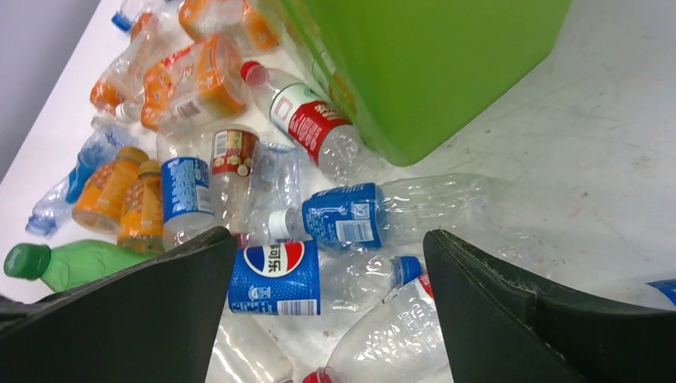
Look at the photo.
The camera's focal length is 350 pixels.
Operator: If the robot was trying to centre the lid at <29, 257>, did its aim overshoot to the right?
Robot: Yes
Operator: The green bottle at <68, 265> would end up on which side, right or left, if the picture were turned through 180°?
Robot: Right
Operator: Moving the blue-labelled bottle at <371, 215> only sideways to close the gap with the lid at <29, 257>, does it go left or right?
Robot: Left
